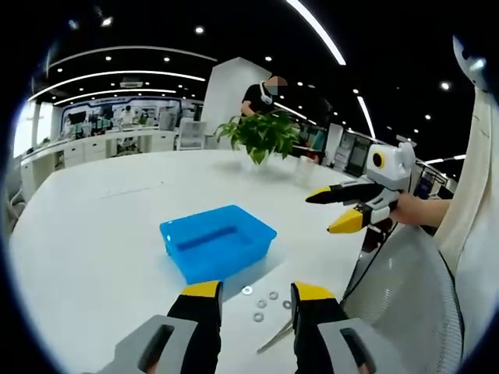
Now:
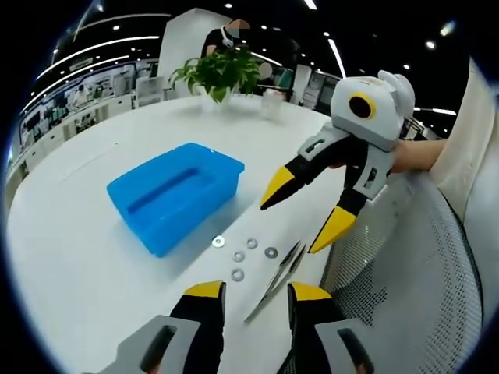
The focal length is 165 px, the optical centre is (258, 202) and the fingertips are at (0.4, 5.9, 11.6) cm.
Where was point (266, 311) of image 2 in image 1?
[276, 347]
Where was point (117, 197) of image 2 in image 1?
[168, 236]
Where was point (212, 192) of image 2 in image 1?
[247, 250]
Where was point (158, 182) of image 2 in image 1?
[203, 232]
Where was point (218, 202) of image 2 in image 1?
[251, 259]
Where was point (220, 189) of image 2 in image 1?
[253, 249]
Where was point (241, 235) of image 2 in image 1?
[266, 288]
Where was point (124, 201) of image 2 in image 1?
[174, 241]
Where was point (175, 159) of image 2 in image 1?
[219, 216]
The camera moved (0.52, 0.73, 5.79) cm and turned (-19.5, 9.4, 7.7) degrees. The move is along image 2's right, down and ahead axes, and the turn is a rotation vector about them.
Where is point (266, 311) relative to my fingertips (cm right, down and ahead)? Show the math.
Same point in image 1: (276, 347)
Lens distortion: too large to triangulate
Estimated depth: about 14.0 cm
Right of the camera: about 0.8 cm
Down from the camera: about 11.0 cm
Offset = (right, down, depth) - fingertips = (0.8, 11.0, 14.0) - (0.4, 5.9, 11.6) = (0.4, 5.1, 2.4) cm
Between the fingers? no
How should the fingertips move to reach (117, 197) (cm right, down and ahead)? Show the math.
Same point in image 1: (168, 236)
Lens distortion: too large to triangulate
Estimated depth: about 15.9 cm
Right of the camera: about -18.9 cm
Down from the camera: about -0.7 cm
Offset = (right, down, depth) - fingertips = (-18.9, -0.7, 15.9) - (0.4, 5.9, 11.6) = (-19.3, -6.6, 4.3) cm
Between the fingers? no
